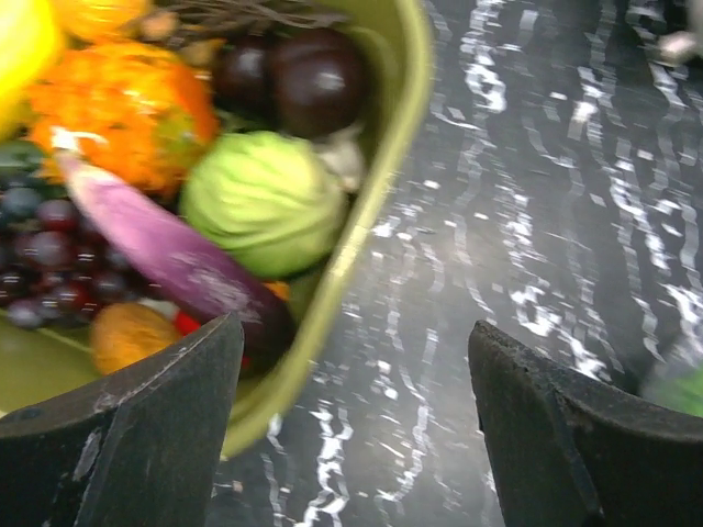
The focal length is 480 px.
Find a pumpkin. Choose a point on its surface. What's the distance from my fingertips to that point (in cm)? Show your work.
Where the fingertips would meet: at (353, 328), depth ≈ 14.9 cm
Pumpkin: at (120, 92), depth ≈ 26.3 cm
Ahead = object depth − fingertip depth = 26.3 − 14.9 = 11.4 cm
Right of the fingertips ≈ -13.1 cm
Down from the fingertips ≈ -11.7 cm
Distance = √(ahead² + right² + down²) = √(11.4² + (-13.1)² + (-11.7)²) = 20.9 cm
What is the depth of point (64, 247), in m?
0.268
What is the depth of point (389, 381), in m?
0.380
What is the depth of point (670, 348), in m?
0.394
